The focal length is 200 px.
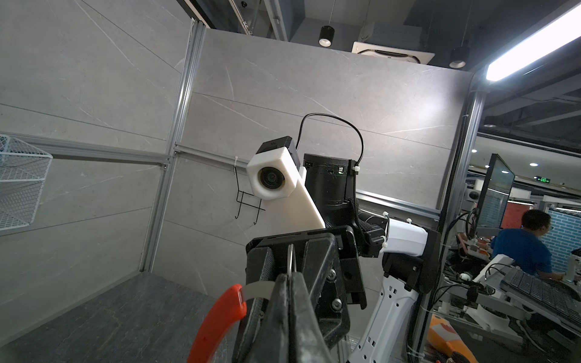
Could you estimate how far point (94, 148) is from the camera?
543 mm

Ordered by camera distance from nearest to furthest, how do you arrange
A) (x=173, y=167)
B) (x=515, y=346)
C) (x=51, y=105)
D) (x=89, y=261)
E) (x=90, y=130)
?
(x=51, y=105) < (x=90, y=130) < (x=89, y=261) < (x=173, y=167) < (x=515, y=346)

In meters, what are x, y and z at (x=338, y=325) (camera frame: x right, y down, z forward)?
(0.034, 0.099, 0.141)

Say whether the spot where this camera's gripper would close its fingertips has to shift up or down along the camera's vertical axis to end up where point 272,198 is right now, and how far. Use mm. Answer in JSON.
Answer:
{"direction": "up", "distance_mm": 30}

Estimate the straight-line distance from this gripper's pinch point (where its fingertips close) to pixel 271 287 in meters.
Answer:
0.04

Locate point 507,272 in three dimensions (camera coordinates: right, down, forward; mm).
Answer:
(643, 279, 601)

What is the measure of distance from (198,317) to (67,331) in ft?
0.98

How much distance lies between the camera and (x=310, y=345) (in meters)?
0.06

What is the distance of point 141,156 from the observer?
2.256 ft

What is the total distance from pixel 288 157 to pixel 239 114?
698mm

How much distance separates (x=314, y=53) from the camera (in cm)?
75.1

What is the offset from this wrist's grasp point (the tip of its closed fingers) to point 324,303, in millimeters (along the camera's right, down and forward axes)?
(26, 40, 55)

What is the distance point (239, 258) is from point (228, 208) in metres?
0.19

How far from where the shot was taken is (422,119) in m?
0.70

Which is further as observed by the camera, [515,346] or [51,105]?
[515,346]

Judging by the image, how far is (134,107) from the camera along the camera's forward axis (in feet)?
2.08

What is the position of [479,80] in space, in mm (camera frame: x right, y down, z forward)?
(587, -264, 629)

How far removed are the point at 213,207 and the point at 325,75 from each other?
0.64 metres

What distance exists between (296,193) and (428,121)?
720 mm

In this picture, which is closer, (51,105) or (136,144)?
(51,105)

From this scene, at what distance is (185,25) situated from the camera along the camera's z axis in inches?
29.78

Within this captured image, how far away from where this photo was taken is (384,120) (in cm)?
71.5

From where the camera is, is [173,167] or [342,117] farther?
[173,167]

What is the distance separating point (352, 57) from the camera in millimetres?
732

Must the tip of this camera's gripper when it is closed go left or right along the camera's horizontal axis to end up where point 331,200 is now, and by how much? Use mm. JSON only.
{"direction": "right", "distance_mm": 51}

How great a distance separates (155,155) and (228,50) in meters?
0.46

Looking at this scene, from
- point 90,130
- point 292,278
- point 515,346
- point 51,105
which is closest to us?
point 292,278
